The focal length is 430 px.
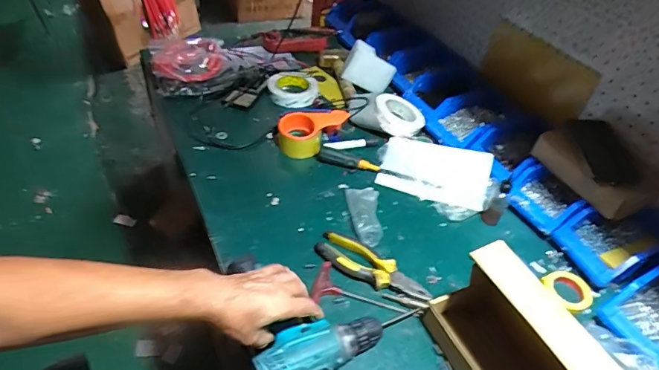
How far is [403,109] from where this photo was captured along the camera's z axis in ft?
3.27

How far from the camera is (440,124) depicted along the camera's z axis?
0.97m

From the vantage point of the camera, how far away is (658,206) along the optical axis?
29.85 inches

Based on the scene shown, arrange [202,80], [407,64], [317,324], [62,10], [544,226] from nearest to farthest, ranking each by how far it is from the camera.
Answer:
[317,324]
[544,226]
[202,80]
[407,64]
[62,10]

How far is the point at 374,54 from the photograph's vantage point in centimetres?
106.2

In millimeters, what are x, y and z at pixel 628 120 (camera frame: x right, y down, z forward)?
(533, -115, 767)

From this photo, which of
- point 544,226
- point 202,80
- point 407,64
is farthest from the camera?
point 407,64

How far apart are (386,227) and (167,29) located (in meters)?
1.72

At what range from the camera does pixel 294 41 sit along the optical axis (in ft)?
3.77

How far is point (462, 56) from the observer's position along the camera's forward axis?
1.13 metres

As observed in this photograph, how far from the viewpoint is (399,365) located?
23.71 inches

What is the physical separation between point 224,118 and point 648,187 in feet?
2.70

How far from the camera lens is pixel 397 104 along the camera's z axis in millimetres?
998

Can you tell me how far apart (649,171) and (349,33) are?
2.699 ft

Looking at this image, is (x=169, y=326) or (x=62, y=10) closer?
(x=169, y=326)

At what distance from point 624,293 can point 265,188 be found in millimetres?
609

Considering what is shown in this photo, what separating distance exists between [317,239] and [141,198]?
117.1 centimetres

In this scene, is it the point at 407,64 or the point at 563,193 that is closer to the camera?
the point at 563,193

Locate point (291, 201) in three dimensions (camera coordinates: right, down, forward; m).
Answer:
(-0.071, 0.032, 0.813)

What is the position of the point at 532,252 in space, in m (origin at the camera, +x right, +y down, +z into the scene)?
(0.360, 0.120, 0.765)

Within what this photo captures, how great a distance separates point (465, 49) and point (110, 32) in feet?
4.84

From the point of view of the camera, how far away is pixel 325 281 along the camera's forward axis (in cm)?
67.2

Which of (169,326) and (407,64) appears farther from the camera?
(169,326)
